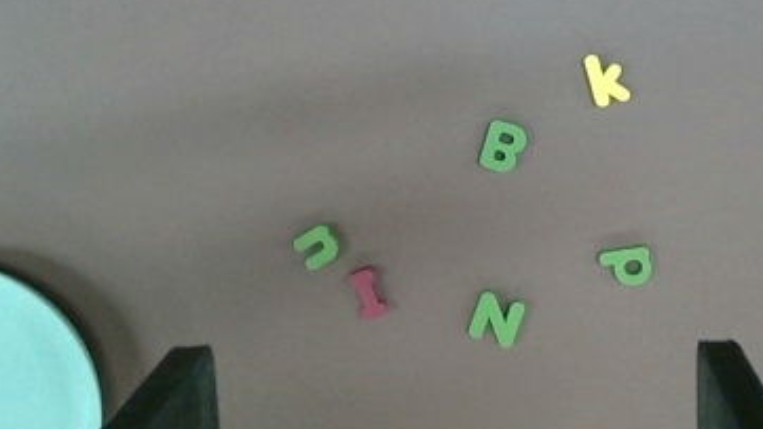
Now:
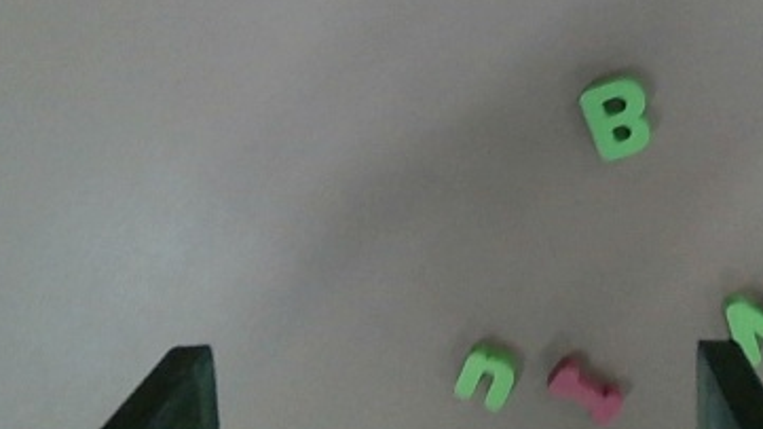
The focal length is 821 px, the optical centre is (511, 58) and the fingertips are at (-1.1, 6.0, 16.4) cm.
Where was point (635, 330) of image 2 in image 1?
[422, 277]
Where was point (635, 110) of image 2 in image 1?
[515, 148]
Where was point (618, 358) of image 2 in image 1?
[401, 286]
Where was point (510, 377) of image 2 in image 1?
[332, 255]
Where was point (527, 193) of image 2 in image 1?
[423, 154]
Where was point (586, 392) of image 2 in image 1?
[369, 292]
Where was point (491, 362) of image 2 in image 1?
[328, 238]
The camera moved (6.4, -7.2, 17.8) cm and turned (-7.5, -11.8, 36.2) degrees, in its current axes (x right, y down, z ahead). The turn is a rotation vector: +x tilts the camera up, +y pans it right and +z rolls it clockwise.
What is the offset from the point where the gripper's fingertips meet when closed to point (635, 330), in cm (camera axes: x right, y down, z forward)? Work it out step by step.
In image 1: (422, 277)
Lens distortion: small
Corrected for the turn = (422, 277) rotated by (7.5, 11.8, -36.2) degrees = (693, 132)
Shift in y = 132 - 330 = -198 px
Pixels from centre = 132 - 58 = 74 px
Depth = (focal length · move down - pixels from centre · move ahead) / shift = (821 · (-7.2) - 74 · 17.8) / (-198) = (-5911.2 - 1317.2) / (-198) = -7228.4 / (-198) = 36.5 cm
Right of the camera = (x - centre x) · depth / focal length = (635 - 511) · 36.5 / 821 = 5.5 cm
Down from the camera = (y - centre y) · depth / focal length = (330 - 58) · 36.5 / 821 = 12.1 cm
Offset = (right, down, depth) - fingertips = (5.5, 12.1, 36.5) - (-1.1, 6.0, 16.4) = (6.6, 6.1, 20.1) cm
Between the fingers? no
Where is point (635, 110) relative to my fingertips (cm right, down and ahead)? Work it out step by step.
In image 1: (515, 148)
Lens distortion: small
Corrected for the turn = (515, 148) rotated by (7.5, 11.8, -36.2) degrees = (696, -25)
Shift in y = -25 - 110 = -135 px
Pixels from centre = -25 - 58 = -83 px
Depth = (focal length · move down - pixels from centre · move ahead) / shift = (821 · (-7.2) - (-83) · 17.8) / (-135) = (-5911.2 - (-1477.4)) / (-135) = -4433.8 / (-135) = 32.8 cm
Right of the camera = (x - centre x) · depth / focal length = (635 - 511) · 32.8 / 821 = 5.0 cm
Down from the camera = (y - centre y) · depth / focal length = (110 - 58) · 32.8 / 821 = 2.1 cm
Offset = (right, down, depth) - fingertips = (5.0, 2.1, 32.8) - (-1.1, 6.0, 16.4) = (6.1, -3.9, 16.4) cm
Between the fingers? no
